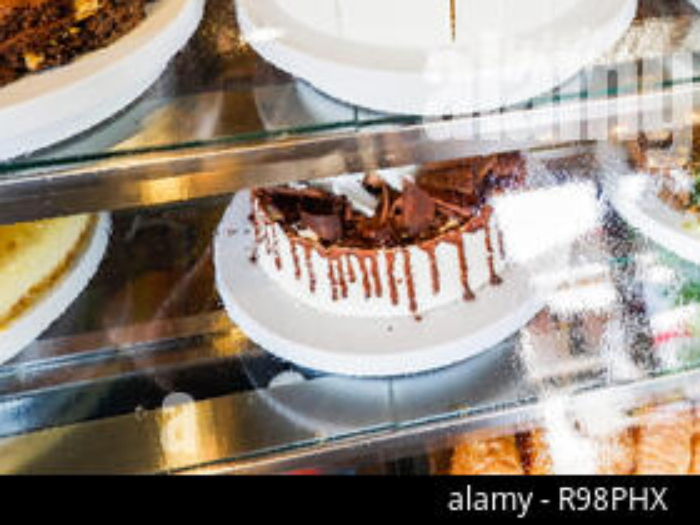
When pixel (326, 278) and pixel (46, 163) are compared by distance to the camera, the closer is pixel (46, 163).
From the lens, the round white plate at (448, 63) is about 1.124 m away.
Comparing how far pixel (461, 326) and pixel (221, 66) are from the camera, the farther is pixel (461, 326).
